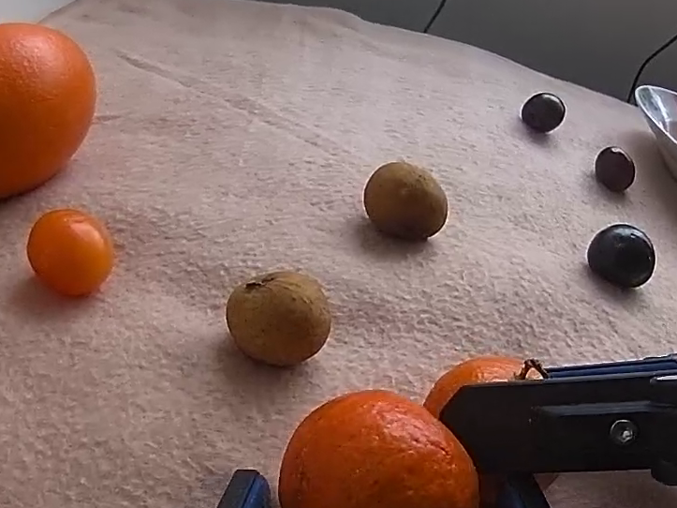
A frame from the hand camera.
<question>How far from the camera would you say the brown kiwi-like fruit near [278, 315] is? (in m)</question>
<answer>0.139</answer>
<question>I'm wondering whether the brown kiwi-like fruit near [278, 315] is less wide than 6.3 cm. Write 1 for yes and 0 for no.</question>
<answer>1</answer>
